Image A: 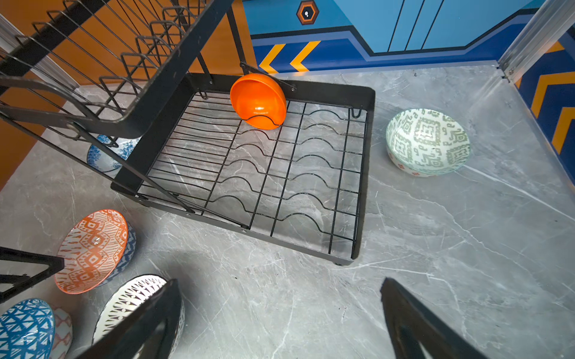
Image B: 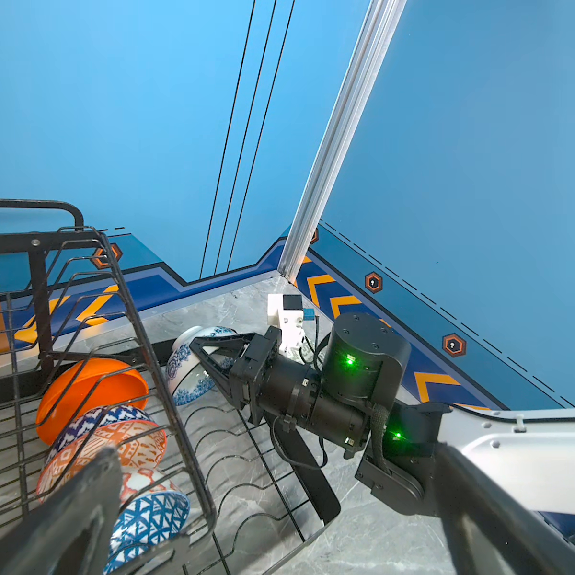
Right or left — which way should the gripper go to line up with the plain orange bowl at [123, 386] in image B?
left

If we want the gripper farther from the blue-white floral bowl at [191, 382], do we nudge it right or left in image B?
right

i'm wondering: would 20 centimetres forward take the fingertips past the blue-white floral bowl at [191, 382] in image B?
no

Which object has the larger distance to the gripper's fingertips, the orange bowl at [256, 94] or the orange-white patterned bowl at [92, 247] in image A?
the orange-white patterned bowl

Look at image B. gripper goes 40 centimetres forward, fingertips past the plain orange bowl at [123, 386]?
yes

